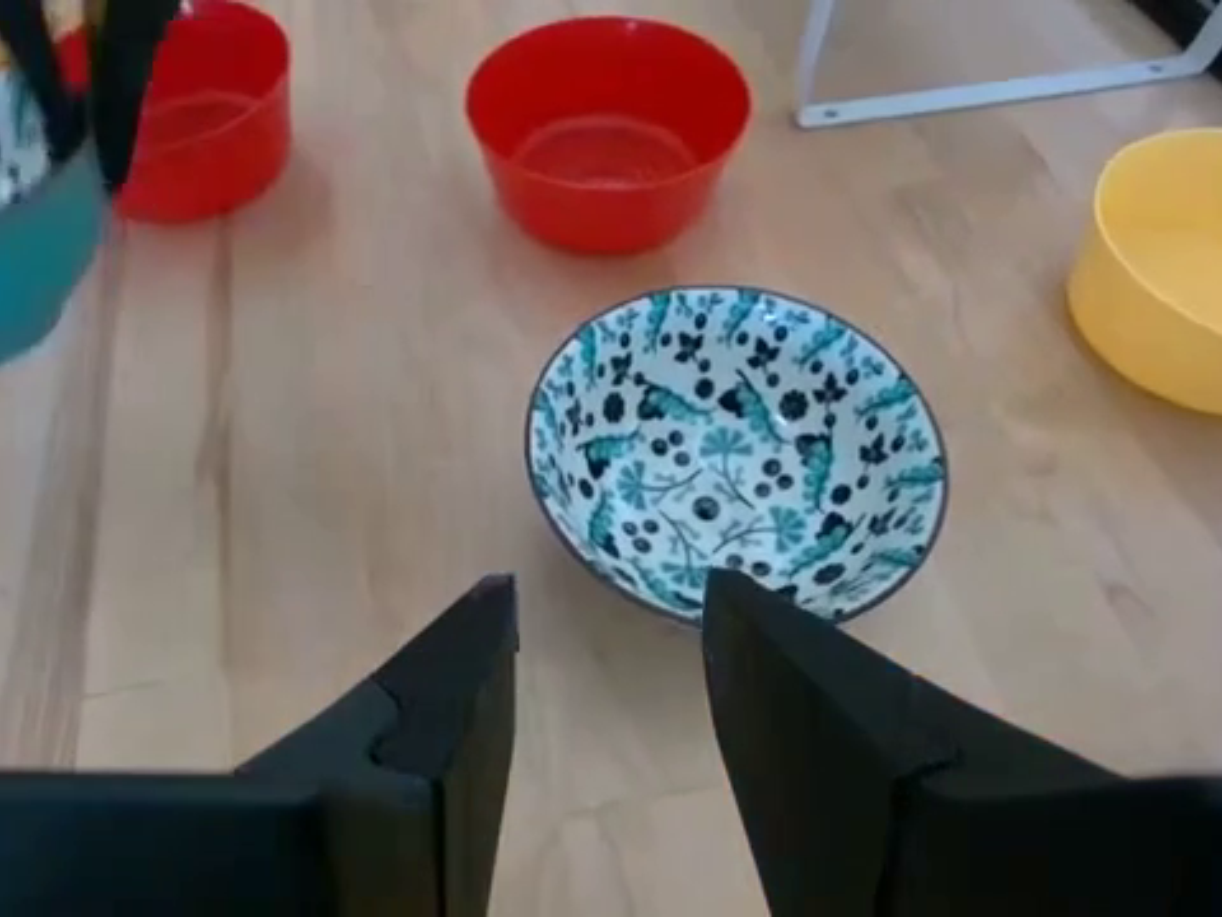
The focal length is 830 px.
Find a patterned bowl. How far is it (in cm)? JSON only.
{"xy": [737, 444], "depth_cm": 28.8}
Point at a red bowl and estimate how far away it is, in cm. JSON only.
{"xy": [607, 98], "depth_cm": 39.5}
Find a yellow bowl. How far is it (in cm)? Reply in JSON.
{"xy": [1200, 284], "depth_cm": 33.2}
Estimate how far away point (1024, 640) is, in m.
0.26
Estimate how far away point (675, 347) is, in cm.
28.0
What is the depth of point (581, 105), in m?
0.40
